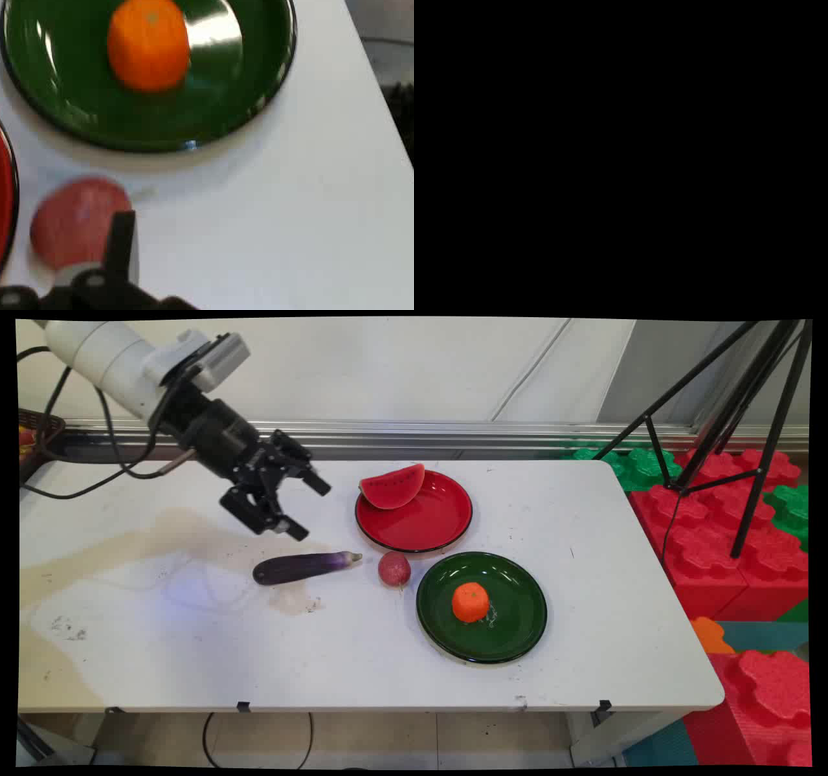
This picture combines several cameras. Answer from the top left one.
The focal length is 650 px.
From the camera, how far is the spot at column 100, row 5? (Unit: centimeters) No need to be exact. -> Around 52 centimeters.
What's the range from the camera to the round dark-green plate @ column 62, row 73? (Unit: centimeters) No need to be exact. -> The depth is 49 centimeters.
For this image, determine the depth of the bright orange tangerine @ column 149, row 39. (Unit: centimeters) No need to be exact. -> That's 46 centimeters.
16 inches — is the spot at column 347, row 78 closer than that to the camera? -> no
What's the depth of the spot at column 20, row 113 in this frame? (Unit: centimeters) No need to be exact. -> Around 48 centimeters.
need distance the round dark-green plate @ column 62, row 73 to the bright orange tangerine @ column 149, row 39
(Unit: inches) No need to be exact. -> Around 3 inches.
